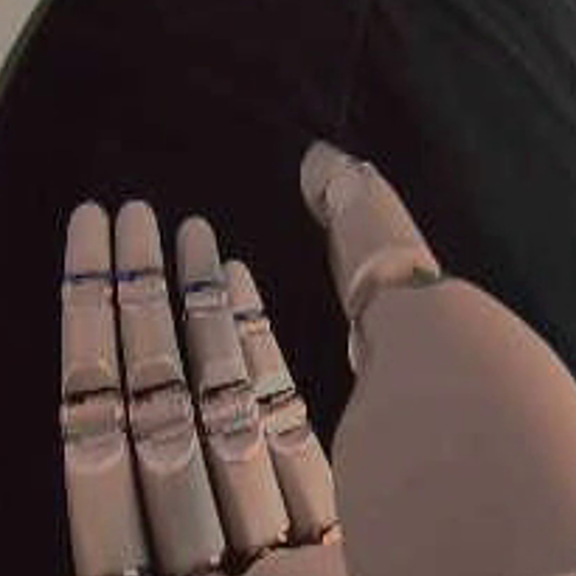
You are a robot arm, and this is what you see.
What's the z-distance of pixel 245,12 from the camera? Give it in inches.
25in.
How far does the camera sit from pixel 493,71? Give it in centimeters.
85cm.
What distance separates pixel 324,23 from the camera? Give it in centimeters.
69cm.
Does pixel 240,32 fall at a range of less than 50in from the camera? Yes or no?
Yes.
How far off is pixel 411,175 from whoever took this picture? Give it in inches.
28in.
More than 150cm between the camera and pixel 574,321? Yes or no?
No.
